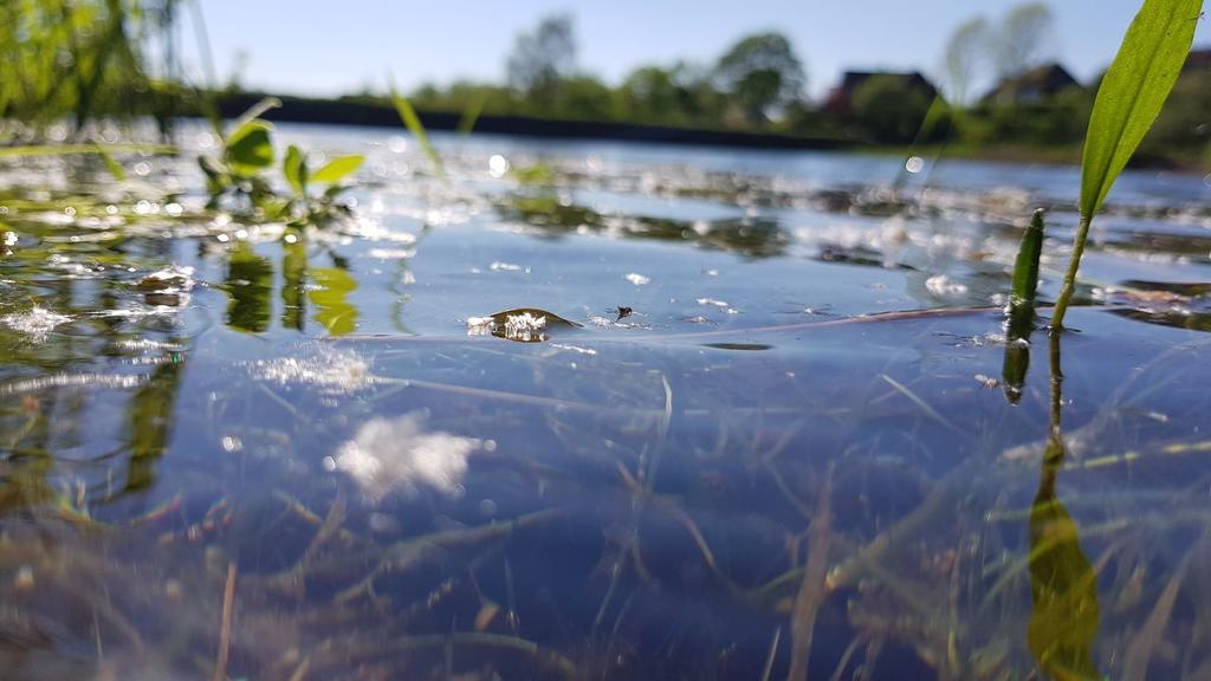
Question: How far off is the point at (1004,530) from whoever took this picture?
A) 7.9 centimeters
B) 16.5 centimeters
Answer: B) 16.5 centimeters

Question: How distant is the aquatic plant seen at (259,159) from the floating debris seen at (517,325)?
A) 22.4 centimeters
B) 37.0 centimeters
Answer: A) 22.4 centimeters

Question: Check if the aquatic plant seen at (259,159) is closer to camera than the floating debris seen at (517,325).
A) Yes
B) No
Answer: B) No

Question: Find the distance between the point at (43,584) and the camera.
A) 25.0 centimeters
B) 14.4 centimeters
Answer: B) 14.4 centimeters

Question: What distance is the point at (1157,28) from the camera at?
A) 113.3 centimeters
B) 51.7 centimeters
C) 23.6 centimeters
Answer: C) 23.6 centimeters

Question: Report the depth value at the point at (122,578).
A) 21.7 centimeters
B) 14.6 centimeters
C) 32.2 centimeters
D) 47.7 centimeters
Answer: B) 14.6 centimeters

